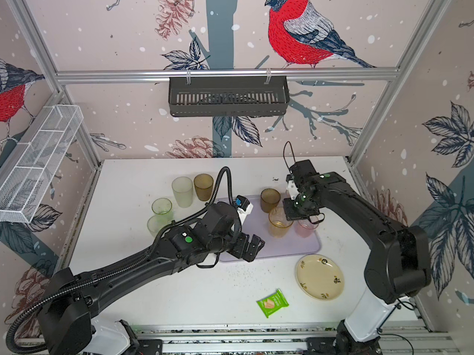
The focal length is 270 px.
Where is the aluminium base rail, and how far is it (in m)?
(151, 342), 0.760 m
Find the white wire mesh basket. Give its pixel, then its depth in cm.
(17, 201), 70.5 cm
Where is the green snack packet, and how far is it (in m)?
(275, 302), 0.822 m
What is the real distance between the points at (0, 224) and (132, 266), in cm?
50.5
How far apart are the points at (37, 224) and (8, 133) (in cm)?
29.7
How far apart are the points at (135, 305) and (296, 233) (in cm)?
59.5
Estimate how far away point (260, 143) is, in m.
1.217
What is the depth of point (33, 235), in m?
0.854
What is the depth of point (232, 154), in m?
1.248
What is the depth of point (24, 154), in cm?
75.7
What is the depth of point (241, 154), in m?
1.246
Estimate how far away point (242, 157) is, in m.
1.259
